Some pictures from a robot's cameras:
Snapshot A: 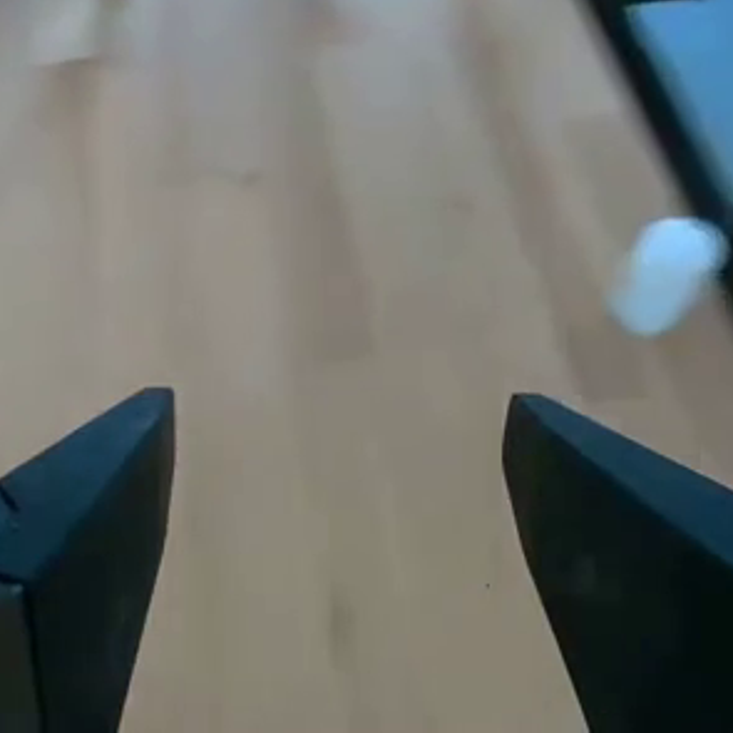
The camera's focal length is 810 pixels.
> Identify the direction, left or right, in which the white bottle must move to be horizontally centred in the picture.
left
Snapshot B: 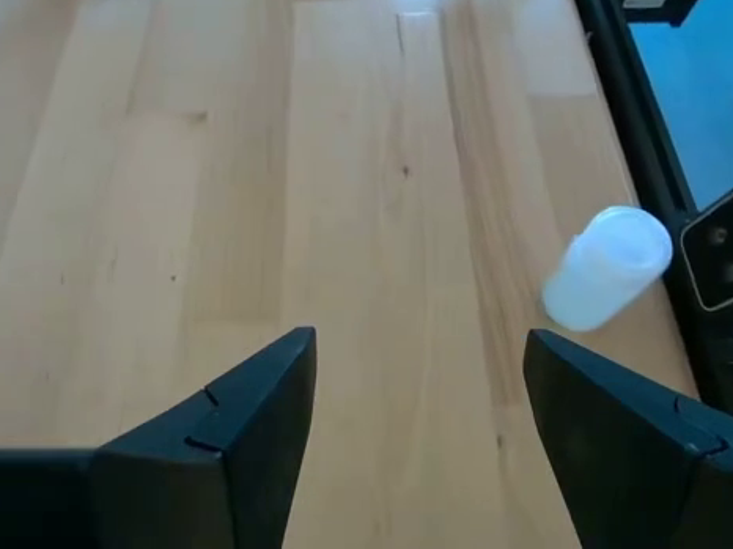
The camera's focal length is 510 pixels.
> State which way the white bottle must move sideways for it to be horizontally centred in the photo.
left
